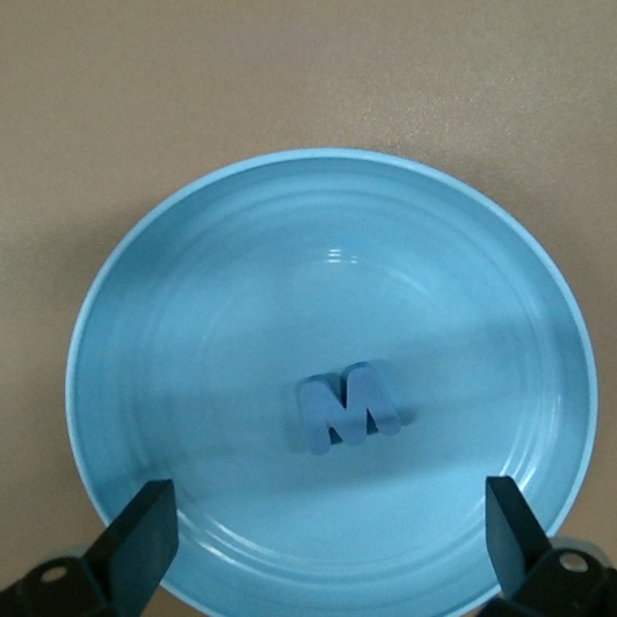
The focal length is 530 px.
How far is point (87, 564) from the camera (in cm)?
11.2
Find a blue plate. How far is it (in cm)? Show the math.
Pixel: (201, 319)
Endpoints: (65, 383), (597, 383)
Span in pixels = 597 − 65 = 532 px
Actual span ≈ 19.3 cm
Depth = focal length × actual span / span in pixels = 530 × 19.3 / 532 = 19.2 cm
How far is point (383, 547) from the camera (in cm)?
22.2
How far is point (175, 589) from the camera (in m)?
0.21
